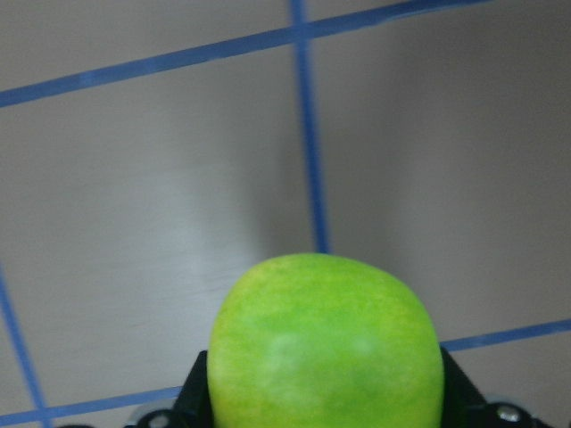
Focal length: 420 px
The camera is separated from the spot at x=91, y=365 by 33.3 cm.
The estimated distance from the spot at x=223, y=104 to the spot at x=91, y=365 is 23.2 cm.
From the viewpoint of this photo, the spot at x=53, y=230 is 30.2 cm away.
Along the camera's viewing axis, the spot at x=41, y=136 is 28.3 cm out.
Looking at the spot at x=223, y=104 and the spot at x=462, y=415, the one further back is the spot at x=223, y=104.
